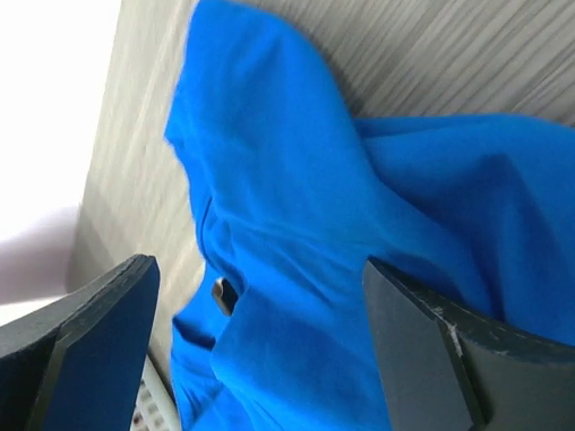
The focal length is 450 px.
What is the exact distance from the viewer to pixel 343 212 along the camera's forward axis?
0.447 ft

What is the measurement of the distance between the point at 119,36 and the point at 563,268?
0.22 m

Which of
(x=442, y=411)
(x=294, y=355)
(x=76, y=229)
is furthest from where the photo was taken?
(x=76, y=229)

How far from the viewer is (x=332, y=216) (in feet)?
0.46

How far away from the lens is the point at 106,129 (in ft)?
0.91

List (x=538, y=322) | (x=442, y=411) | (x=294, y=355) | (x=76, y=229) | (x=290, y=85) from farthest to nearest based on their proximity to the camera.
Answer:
1. (x=76, y=229)
2. (x=294, y=355)
3. (x=290, y=85)
4. (x=538, y=322)
5. (x=442, y=411)

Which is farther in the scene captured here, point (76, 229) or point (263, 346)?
point (76, 229)

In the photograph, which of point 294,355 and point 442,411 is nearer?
point 442,411

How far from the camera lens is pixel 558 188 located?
0.10 m

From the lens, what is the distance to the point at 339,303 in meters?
0.15

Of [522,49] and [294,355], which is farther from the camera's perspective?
[294,355]

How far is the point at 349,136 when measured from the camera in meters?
0.13

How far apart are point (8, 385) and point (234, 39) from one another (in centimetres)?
12.9

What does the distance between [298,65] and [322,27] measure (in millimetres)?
13

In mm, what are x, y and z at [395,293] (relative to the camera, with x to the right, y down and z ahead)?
(28, 20, 117)

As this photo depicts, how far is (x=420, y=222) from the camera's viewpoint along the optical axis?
0.406 ft

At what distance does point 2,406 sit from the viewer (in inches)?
2.38

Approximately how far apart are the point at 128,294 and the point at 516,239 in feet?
0.32

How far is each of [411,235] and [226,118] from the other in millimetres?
77

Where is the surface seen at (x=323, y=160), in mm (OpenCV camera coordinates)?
(11, -17, 137)

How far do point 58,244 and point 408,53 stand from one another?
1.279ft

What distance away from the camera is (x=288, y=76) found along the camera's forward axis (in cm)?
14.3

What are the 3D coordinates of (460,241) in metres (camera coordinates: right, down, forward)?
(0.046, 0.007, 0.121)
